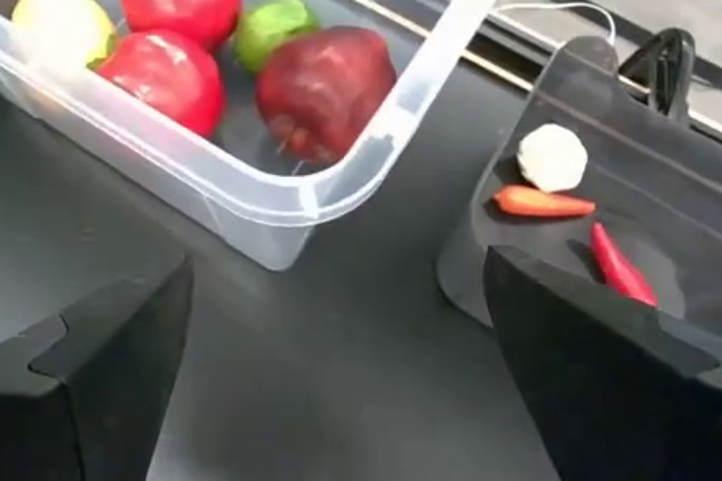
- Please give the three-axis offset from the jaws to the yellow lemon.
- 0.136 meters to the left, 0.035 meters up and 0.194 meters forward, gripper frame.
- Operator question: is the low dark tray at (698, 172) on the right of the gripper?
- yep
- Project the fingertip-to-low dark tray vector onto the approach axis: how long is it?
- The low dark tray is 0.182 meters ahead.
- Would the hand remain short of the dark red apple following a 0.31 meters forward move along its axis?
- nope
